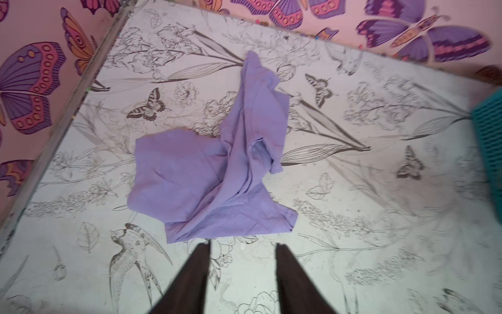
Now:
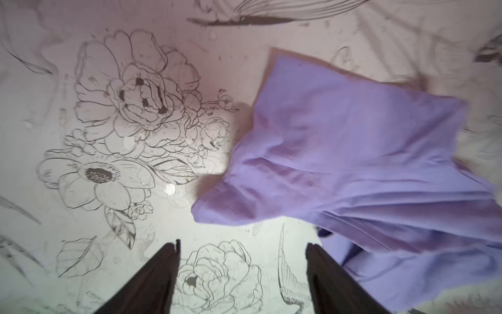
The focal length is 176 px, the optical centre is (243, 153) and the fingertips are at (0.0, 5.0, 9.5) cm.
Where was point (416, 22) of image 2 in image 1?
[357, 162]
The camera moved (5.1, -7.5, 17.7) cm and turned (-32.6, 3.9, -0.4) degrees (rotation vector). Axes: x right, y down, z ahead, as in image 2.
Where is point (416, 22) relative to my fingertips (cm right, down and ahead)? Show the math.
Match in image 1: (357, 162)
Lens distortion: small
Corrected for the turn = (357, 162) rotated by (32.6, -3.9, 0.4) degrees = (356, 56)
Parallax in x = 356 − 416 = -60 px
Pixels from centre = 356 − 243 = 113 px
Depth = (focal length × move right − pixels from centre × move ahead) ÷ parallax = (176 × 5.1 − 113 × 17.7) ÷ (-60) = (897.6 − 2000.1) ÷ (-60) = -1102.5 ÷ (-60) = 18.4 cm
Right of the camera ≈ 18.2 cm
Down from the camera ≈ -12.9 cm
Offset = (right, down, depth) − fingertips = (18.2, -12.9, 18.4) − (0.0, 5.0, 9.5) = (18.2, -17.9, 8.9) cm
Is that point where the fingertips would close? no
